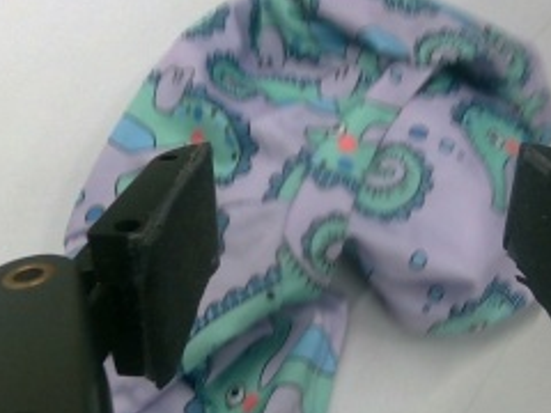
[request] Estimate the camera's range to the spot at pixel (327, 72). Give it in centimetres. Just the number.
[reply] 24.8
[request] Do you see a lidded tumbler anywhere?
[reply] no
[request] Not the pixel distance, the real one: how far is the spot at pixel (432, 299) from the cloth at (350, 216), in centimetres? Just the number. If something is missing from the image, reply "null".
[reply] 4.7
